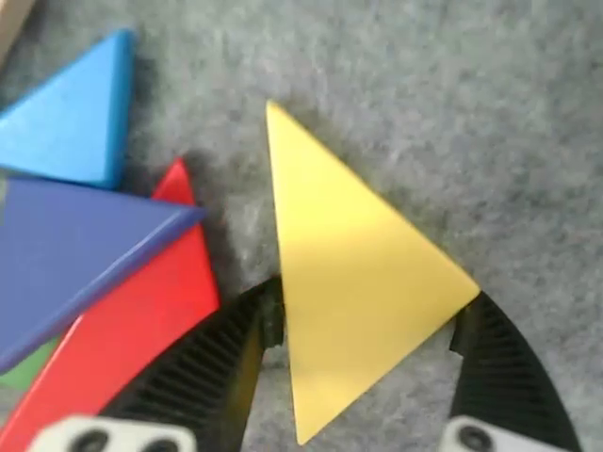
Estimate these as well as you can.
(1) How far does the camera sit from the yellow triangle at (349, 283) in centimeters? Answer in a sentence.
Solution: Seen from the camera, the yellow triangle at (349, 283) lies at a depth of 10.5 centimetres.
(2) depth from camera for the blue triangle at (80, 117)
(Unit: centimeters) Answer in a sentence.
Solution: Looking through the camera, the blue triangle at (80, 117) is about 8.6 centimetres away.
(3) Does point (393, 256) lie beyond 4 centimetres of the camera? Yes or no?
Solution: yes
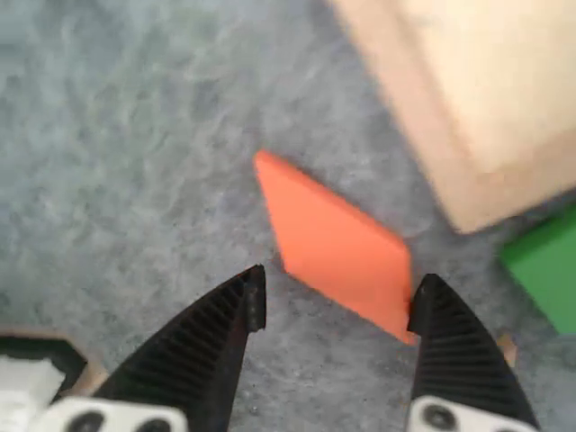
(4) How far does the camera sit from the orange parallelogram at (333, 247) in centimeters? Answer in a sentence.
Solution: Seen from the camera, the orange parallelogram at (333, 247) lies at a depth of 10.8 centimetres.
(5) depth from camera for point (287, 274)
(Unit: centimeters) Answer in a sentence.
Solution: Looking through the camera, point (287, 274) is about 12.6 centimetres away.
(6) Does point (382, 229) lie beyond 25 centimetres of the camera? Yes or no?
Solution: no
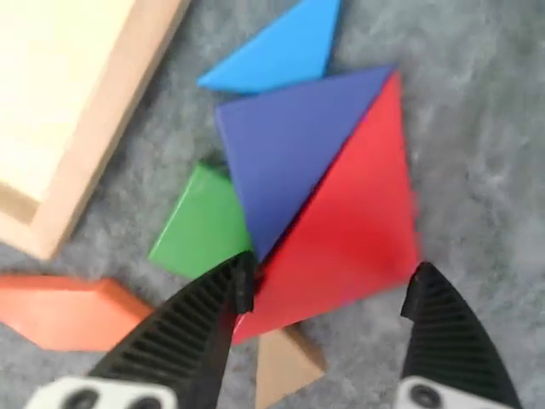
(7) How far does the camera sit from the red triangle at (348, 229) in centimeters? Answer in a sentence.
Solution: Seen from the camera, the red triangle at (348, 229) lies at a depth of 11.8 centimetres.
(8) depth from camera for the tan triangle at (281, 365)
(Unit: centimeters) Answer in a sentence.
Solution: Looking through the camera, the tan triangle at (281, 365) is about 13.7 centimetres away.
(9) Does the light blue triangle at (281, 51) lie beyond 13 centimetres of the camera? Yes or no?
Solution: no
